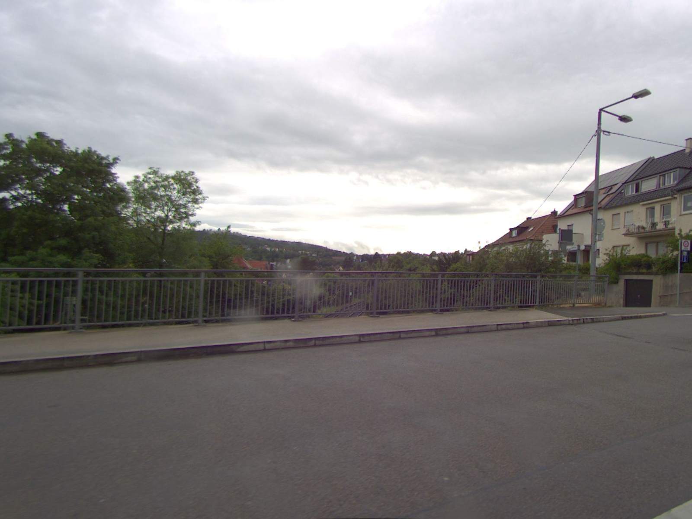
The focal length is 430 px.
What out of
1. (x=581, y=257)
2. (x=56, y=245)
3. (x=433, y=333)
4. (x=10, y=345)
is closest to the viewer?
(x=10, y=345)

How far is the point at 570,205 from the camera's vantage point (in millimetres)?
47196

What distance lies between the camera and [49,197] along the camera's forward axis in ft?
72.6

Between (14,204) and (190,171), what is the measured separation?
1280 cm

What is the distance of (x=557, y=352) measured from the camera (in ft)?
24.6

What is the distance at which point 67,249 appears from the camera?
2289 centimetres

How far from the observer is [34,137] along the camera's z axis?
23.0 m

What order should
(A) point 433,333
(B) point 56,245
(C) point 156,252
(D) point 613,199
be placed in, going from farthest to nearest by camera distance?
(D) point 613,199 → (C) point 156,252 → (B) point 56,245 → (A) point 433,333

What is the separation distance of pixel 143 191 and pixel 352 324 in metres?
26.5

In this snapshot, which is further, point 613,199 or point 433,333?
point 613,199

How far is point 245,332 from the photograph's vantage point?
28.4 ft

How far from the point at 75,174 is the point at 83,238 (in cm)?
331

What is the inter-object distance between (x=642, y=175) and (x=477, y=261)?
80.7ft

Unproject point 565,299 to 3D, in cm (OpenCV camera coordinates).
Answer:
(956, 166, 1798)

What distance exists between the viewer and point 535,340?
8.86 m

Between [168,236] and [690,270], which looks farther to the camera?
[168,236]

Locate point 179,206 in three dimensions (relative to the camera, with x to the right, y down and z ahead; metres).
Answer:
(-12.43, -3.77, 32.78)

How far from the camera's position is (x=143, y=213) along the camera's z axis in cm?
3246

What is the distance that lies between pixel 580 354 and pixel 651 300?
82.3 ft

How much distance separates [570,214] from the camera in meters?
45.8

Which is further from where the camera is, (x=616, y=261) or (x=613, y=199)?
(x=613, y=199)

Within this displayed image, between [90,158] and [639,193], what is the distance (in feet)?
137

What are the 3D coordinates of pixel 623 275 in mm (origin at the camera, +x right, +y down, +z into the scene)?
(20125, 1095, 29796)
